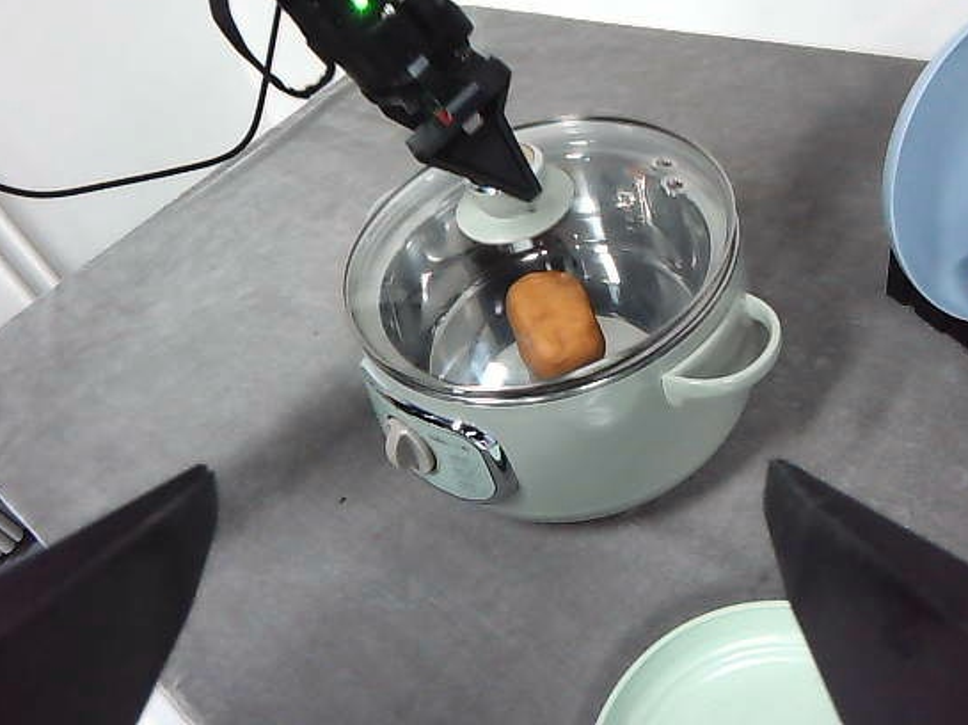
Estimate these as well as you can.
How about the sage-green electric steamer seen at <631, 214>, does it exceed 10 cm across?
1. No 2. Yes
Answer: 2. Yes
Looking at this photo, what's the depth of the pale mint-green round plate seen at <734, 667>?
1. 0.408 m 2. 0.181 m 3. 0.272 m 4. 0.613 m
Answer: 1. 0.408 m
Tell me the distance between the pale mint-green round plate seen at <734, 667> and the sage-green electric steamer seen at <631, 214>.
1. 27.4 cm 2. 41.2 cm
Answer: 1. 27.4 cm
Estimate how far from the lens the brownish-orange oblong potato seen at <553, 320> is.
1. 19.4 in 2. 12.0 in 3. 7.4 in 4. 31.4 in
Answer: 1. 19.4 in
